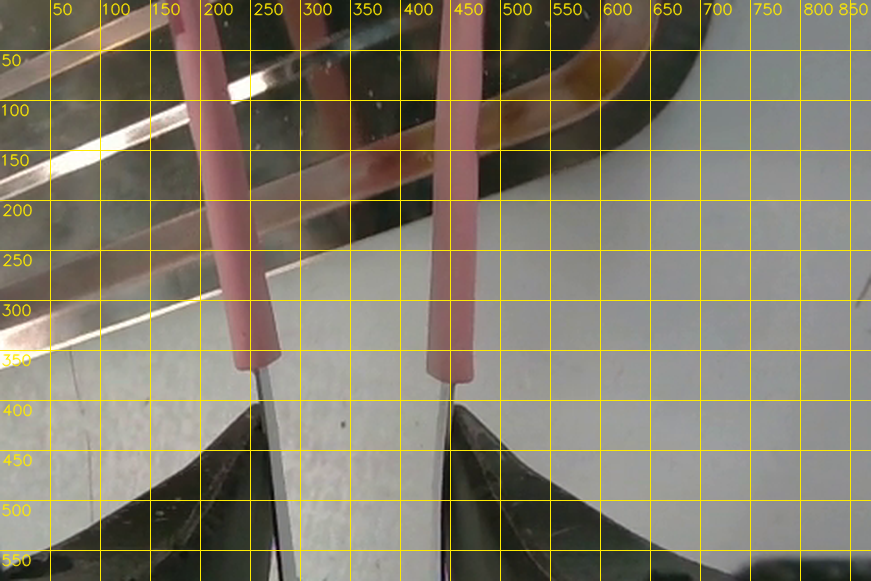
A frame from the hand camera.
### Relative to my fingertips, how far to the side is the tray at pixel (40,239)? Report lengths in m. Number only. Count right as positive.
-0.084

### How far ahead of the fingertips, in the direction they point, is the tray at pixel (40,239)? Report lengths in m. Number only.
0.068

